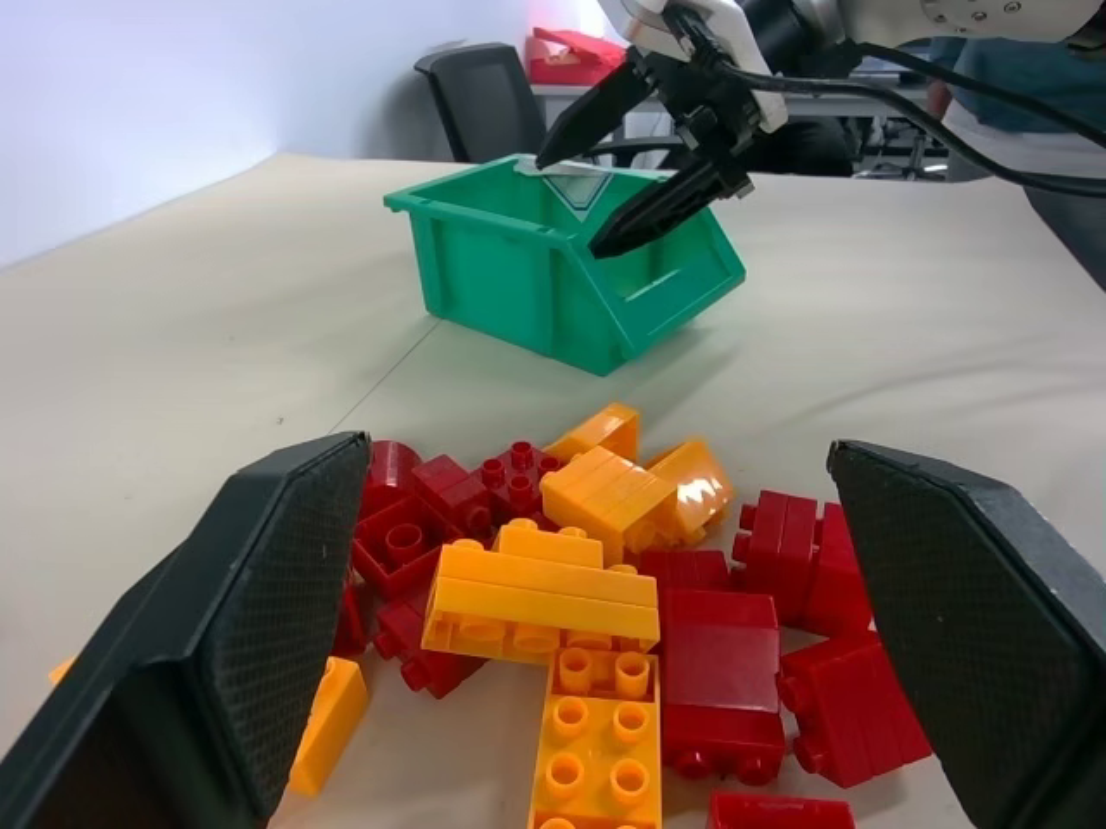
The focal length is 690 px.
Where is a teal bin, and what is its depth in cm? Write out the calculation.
Location: (508, 268)
Edge pixels: (414, 247), (733, 287)
Span in the image = sqrt((733 - 414)^2 + (287 - 247)^2) = 321 px
Real span ≈ 19.0 cm
Depth = focal length * real span / span in the image = 690 * 19.0 / 321 = 40.8 cm
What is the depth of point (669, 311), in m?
0.36
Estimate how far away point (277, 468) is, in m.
0.08
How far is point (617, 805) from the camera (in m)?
0.15
